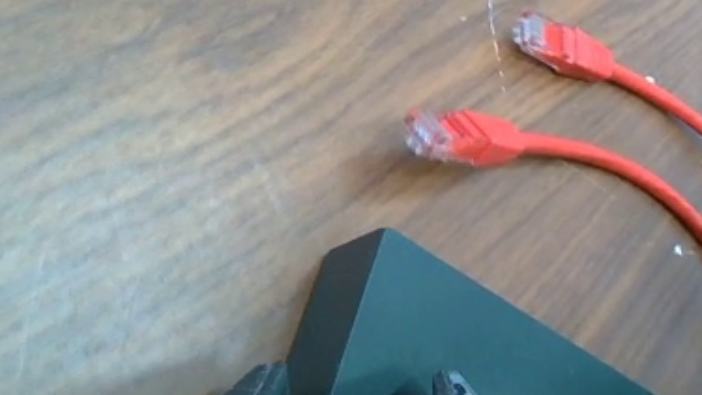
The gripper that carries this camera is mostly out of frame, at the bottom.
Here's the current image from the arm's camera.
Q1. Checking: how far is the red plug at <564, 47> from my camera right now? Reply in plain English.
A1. Roughly 24.1 cm.

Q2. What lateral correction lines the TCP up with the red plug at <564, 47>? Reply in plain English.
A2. My estimate is 6.4 cm to the right.

